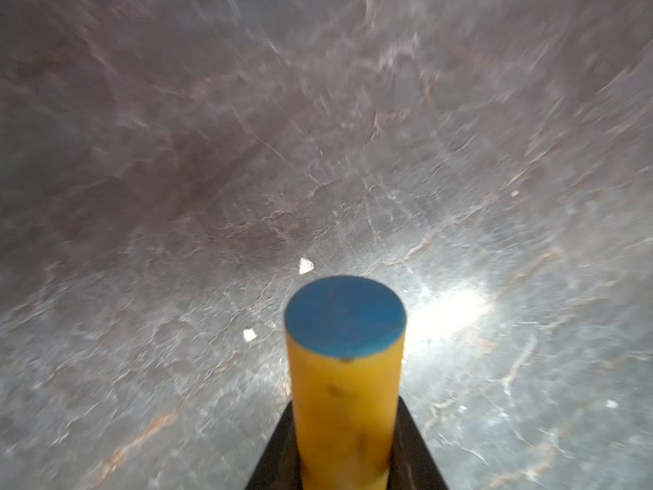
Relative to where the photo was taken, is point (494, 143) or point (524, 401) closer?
point (494, 143)

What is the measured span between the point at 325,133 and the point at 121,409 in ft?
0.601

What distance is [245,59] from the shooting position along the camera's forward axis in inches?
6.13

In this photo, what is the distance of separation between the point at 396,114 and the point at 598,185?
0.128m

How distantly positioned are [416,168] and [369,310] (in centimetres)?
12.3

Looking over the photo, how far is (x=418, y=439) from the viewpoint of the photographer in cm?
6.5

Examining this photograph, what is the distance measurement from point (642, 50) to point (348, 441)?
0.245 m

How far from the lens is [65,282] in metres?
0.168

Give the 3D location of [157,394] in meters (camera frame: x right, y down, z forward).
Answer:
(-0.094, 0.079, 0.178)

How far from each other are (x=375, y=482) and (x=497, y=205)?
153 mm

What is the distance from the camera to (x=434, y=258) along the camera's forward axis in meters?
0.172

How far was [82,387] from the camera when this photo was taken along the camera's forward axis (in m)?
0.176

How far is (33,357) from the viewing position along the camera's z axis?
17.3 centimetres

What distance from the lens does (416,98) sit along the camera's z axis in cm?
16.0

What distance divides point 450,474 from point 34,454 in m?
0.244

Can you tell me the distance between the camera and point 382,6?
15.4 centimetres

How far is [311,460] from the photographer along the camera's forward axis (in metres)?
0.068

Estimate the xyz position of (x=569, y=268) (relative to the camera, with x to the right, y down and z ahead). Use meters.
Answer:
(0.148, 0.013, 0.175)

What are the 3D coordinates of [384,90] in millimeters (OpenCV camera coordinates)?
(31, -77, 159)

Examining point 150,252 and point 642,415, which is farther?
point 642,415

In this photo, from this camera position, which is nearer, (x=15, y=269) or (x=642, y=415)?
(x=15, y=269)
